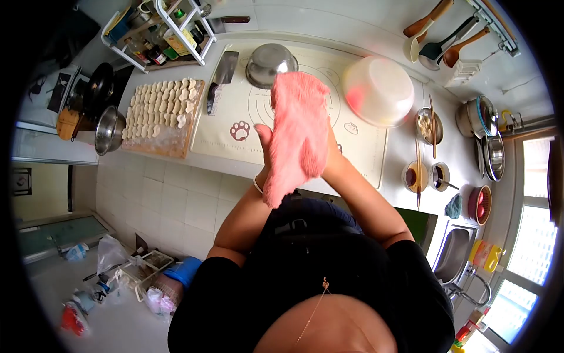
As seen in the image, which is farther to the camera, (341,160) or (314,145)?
(341,160)

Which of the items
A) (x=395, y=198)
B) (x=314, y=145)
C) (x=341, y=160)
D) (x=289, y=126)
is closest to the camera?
(x=289, y=126)

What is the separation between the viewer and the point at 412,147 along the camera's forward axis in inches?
22.50

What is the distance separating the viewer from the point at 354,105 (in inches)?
22.04

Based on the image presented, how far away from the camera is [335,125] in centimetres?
58.5

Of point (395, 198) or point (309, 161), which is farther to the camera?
point (395, 198)

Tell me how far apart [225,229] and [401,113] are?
0.646 m

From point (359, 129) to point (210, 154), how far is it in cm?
52.7

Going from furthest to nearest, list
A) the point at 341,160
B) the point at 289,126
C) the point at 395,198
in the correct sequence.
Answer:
the point at 395,198 > the point at 341,160 > the point at 289,126

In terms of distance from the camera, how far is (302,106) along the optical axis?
0.221 metres

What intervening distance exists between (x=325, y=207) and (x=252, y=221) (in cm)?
21.3

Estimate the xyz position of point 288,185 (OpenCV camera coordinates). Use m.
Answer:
(0.001, 0.006, 0.257)

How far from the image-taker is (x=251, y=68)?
21.12 inches

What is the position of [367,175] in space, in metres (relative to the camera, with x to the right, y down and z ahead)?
(0.279, -0.020, 0.586)

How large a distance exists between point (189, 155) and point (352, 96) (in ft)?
2.037

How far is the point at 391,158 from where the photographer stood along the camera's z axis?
1.891 feet

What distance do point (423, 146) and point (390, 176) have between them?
214 mm

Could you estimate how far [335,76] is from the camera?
0.576 metres

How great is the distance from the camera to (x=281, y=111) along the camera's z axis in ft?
0.651

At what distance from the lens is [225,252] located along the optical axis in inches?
11.56

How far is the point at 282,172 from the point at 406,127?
24.02 inches

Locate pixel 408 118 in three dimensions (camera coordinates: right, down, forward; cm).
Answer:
(47.4, -24.2, 55.9)
